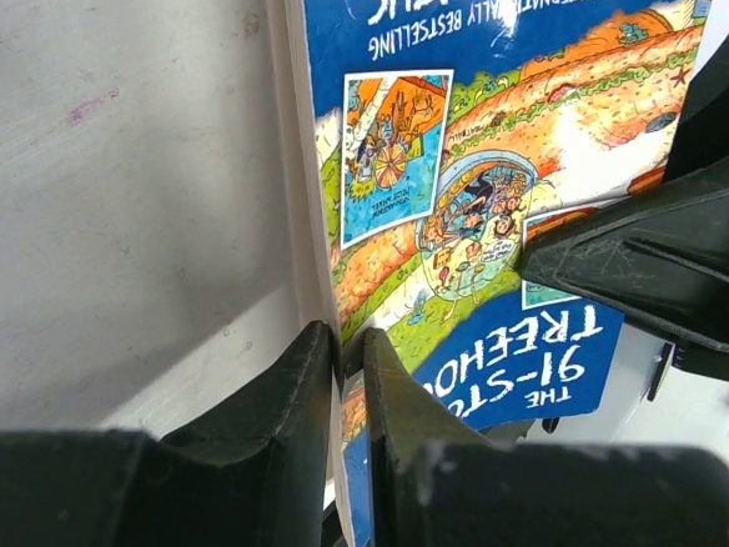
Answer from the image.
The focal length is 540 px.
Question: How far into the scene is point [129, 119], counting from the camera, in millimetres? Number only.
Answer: 112

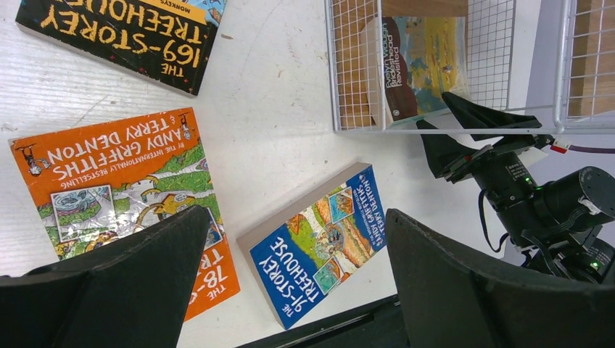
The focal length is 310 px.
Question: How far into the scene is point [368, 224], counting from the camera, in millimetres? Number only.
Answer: 432

